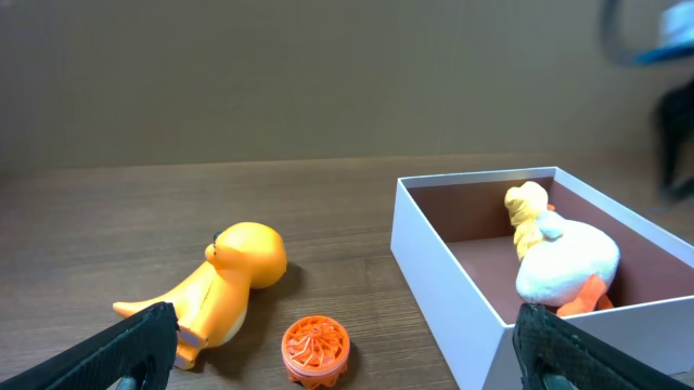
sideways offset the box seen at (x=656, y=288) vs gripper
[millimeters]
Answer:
260 millimetres to the right
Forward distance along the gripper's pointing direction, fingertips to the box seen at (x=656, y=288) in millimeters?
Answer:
about 159 millimetres
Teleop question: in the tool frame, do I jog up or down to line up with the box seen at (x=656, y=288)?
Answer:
down
